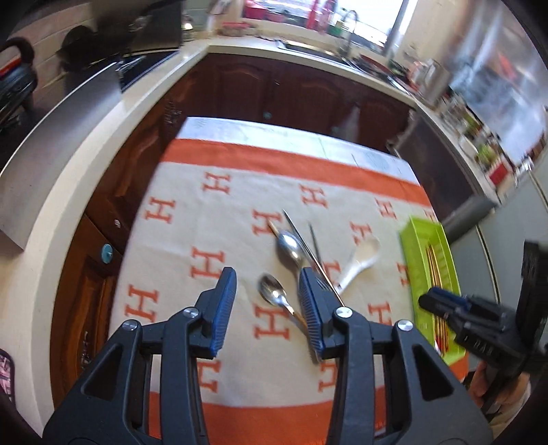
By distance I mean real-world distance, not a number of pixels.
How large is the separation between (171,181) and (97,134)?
0.547 ft

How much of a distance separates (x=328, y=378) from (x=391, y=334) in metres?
0.226

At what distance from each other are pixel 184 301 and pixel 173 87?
1.834ft

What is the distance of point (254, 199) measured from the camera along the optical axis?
349 mm

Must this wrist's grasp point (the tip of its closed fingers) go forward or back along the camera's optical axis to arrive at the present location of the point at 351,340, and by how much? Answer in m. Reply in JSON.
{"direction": "back", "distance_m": 0.070}

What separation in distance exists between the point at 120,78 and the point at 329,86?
84.7 centimetres

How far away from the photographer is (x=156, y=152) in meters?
0.494

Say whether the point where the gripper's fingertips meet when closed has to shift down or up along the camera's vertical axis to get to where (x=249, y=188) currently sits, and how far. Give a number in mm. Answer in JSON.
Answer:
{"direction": "up", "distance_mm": 80}

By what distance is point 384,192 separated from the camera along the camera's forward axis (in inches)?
17.12

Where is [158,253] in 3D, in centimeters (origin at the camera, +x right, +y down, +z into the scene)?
(-15.6, 5.5, 26.5)

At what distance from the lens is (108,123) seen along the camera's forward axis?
26.4 centimetres

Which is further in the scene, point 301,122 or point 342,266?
point 301,122

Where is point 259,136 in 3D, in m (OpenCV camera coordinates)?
(-0.021, -0.179, 0.458)

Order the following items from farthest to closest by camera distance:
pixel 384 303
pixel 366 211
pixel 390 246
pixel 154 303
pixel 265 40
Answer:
pixel 265 40, pixel 366 211, pixel 390 246, pixel 384 303, pixel 154 303

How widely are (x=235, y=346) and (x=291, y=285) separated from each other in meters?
0.113

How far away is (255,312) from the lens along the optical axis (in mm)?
250

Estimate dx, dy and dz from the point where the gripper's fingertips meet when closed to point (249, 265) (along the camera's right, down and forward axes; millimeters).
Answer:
(-26, 35, 154)

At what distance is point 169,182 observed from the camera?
0.336 metres

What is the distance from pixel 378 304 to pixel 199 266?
0.914ft

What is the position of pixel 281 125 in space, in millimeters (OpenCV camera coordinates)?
(68, -456, 1005)

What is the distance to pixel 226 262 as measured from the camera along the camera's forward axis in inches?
11.05

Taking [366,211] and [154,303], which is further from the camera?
[366,211]

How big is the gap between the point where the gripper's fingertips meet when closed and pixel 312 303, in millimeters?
47

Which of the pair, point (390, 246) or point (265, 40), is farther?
point (265, 40)

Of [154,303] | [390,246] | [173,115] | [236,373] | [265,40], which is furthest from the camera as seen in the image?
[265,40]

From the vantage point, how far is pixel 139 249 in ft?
0.857

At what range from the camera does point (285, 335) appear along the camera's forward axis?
0.782 ft
